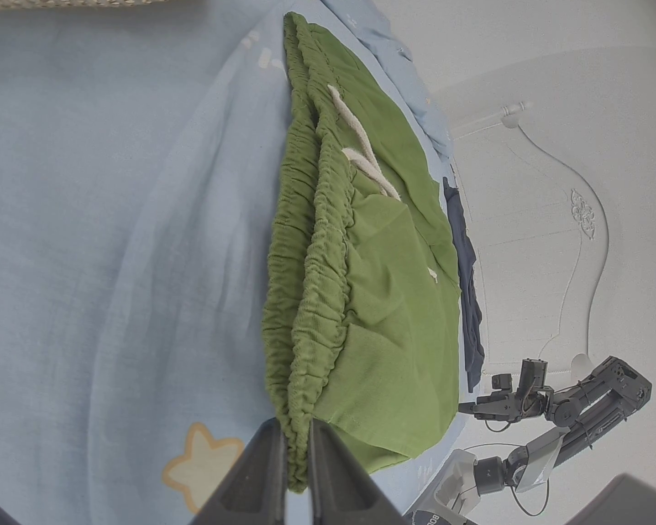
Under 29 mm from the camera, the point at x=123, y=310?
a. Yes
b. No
b
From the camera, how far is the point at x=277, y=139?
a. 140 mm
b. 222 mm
a
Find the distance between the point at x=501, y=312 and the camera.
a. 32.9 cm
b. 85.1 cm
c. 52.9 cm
b
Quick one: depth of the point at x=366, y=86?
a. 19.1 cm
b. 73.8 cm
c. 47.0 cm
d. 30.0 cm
a
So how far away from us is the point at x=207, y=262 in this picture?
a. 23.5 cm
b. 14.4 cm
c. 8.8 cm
c
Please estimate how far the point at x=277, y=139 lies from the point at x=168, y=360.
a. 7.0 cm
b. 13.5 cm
b
